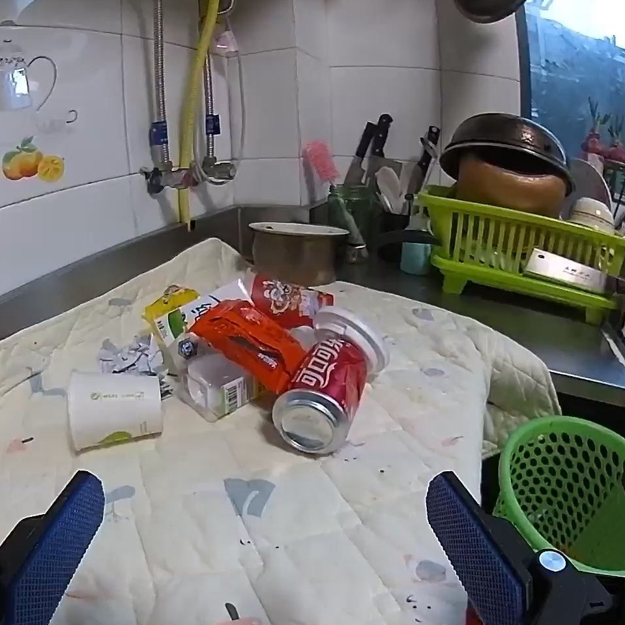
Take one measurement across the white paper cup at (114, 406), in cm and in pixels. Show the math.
Real size ≈ 6.2 cm
Edge pixels: (112, 373), (117, 443)
Apparent size = √((117 − 112)² + (443 − 373)²) = 70 px
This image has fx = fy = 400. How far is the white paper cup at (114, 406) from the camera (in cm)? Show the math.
Distance = focal length × real size ÷ apparent size = 400 × 6.2 ÷ 70 = 35.4 cm
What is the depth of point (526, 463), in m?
0.464
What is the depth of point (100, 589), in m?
0.221
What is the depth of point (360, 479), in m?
0.307
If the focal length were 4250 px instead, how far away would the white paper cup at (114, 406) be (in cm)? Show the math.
Distance = focal length × real size ÷ apparent size = 4250 × 6.2 ÷ 70 = 376.4 cm
